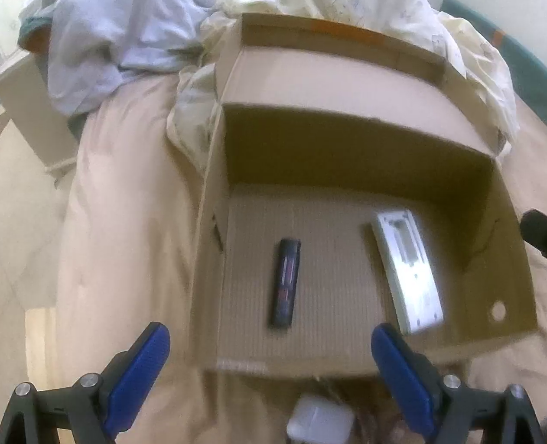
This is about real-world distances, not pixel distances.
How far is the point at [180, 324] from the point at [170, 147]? 21.0 centimeters.
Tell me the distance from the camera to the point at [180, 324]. 20.7 centimeters.
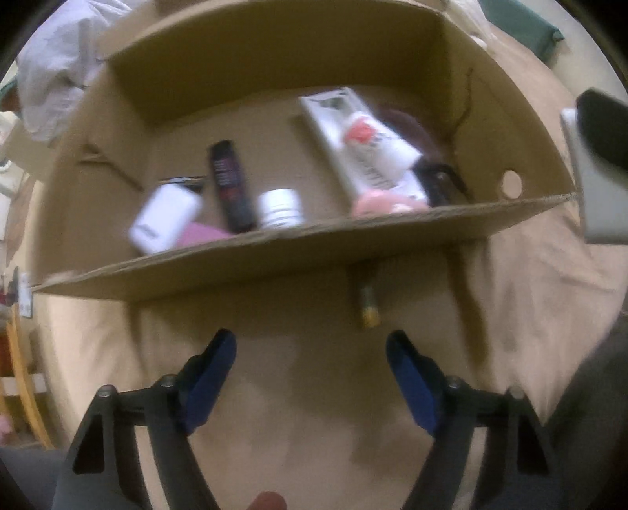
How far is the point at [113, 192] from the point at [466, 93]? 27.5 centimeters.
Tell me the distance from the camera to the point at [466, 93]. 12.3 centimeters.
